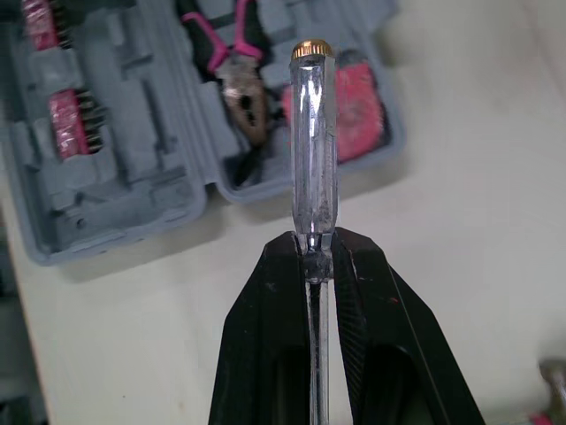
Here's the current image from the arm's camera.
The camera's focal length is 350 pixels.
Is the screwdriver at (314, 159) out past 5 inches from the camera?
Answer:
no
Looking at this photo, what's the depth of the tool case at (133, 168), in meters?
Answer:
0.221 meters
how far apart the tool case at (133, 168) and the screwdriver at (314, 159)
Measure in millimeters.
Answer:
164 millimeters
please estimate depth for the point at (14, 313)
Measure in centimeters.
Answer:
22.9 centimeters
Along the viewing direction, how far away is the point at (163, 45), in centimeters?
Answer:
22.7 centimeters
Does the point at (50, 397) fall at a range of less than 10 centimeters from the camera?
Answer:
no
